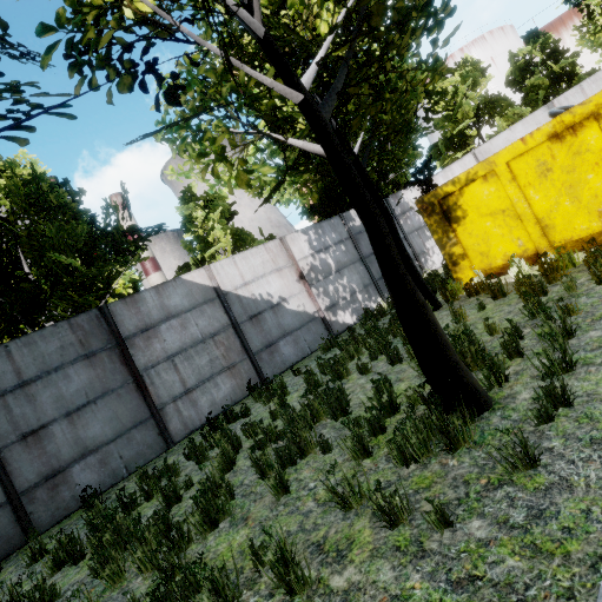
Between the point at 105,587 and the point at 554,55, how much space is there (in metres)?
27.2

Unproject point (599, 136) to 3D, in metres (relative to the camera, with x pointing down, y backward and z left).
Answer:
(-3.00, -6.96, -5.37)

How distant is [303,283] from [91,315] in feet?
20.5

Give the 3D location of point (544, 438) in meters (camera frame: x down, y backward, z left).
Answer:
(1.10, -3.17, -1.95)

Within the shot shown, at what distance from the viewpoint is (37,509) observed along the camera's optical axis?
24.0ft

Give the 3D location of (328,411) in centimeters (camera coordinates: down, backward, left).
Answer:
(165, -575, -39)

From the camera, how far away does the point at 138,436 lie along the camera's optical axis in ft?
28.1

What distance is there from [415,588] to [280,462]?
2.60 metres

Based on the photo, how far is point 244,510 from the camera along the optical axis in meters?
4.39

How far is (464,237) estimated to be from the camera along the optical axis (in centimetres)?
946

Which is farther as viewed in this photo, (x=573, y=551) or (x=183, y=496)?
(x=183, y=496)

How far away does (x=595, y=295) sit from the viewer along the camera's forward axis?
5484mm

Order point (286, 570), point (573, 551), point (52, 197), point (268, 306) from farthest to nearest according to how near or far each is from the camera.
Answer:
point (52, 197) → point (268, 306) → point (286, 570) → point (573, 551)

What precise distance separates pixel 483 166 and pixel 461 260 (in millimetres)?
2338

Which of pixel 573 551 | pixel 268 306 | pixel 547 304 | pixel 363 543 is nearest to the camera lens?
pixel 573 551

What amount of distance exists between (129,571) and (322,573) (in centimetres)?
272

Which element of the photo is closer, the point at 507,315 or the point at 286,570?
the point at 286,570

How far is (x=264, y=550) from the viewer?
325cm

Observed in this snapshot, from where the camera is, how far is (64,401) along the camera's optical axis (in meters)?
7.88

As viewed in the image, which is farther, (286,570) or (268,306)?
(268,306)

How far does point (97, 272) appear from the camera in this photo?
454 inches

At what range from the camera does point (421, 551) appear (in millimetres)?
2681

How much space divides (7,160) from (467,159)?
16941 millimetres
